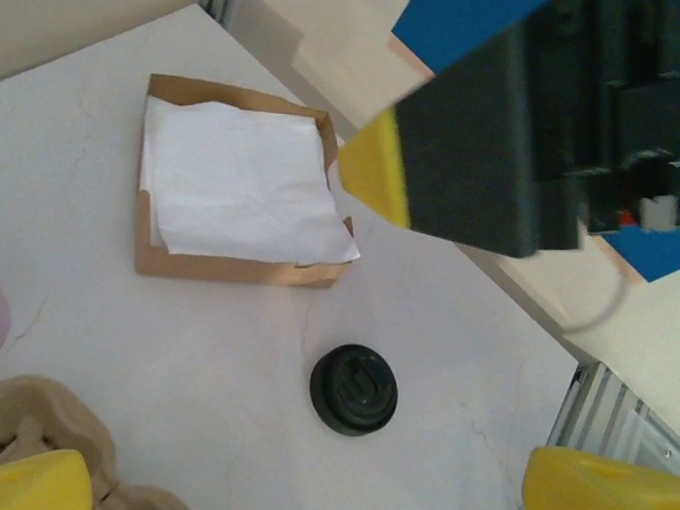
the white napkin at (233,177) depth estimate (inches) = 20.1
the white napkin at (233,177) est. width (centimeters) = 20.3
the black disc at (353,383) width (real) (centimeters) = 8.5
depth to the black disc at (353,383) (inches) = 18.2
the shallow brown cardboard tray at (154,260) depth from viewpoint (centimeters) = 43.3
